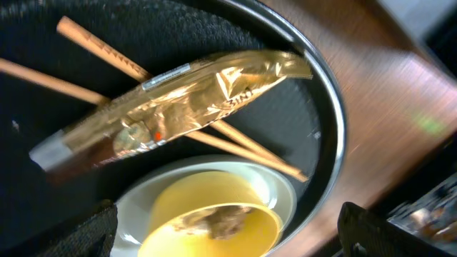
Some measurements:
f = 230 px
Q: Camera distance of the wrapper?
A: ~13.3 cm.
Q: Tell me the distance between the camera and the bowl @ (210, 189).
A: ~17.4 cm.
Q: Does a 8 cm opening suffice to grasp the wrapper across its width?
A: Yes.
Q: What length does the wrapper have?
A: ~16.4 cm.
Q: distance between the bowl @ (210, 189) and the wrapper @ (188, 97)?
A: ~7.7 cm.
